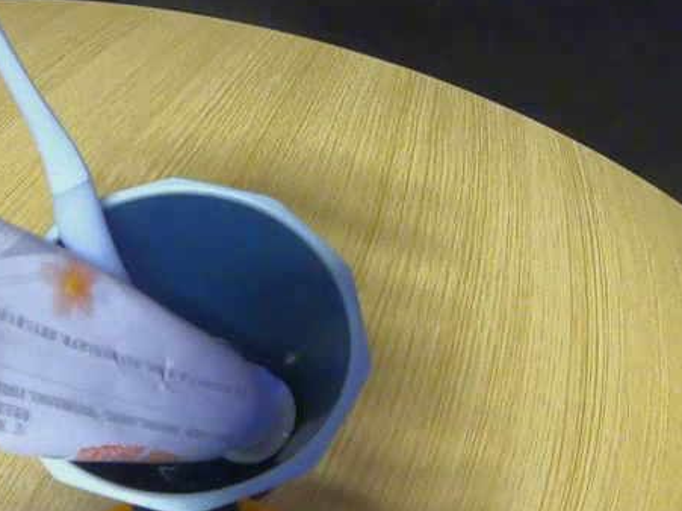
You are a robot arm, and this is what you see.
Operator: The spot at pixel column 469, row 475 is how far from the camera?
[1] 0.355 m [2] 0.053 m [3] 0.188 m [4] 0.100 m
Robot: 3
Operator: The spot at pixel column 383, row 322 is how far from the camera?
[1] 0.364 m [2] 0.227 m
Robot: 2
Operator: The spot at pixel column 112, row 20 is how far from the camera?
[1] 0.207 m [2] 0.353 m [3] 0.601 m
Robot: 2
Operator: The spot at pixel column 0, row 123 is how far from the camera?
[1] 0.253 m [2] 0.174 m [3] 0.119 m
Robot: 1
